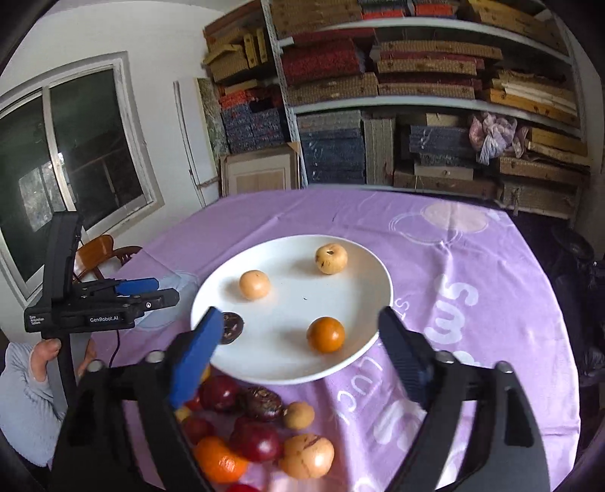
> Where in the image can you see an orange fruit?
(326, 334)
> Give the depth of the white plate at (291, 309) relative to the camera. A rough figure will do.
approximately 29 centimetres
